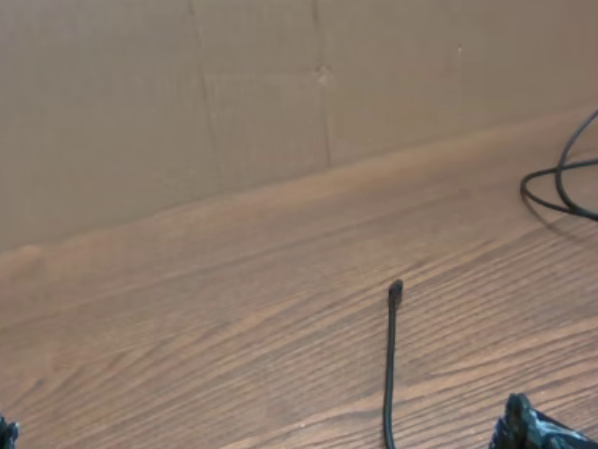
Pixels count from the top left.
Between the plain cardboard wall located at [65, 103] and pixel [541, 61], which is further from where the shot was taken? Pixel [541, 61]
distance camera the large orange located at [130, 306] Not in view
